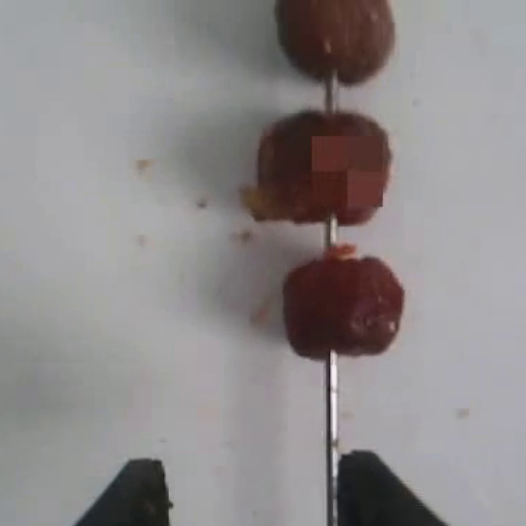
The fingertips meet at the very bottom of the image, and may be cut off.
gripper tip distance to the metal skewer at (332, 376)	43 mm
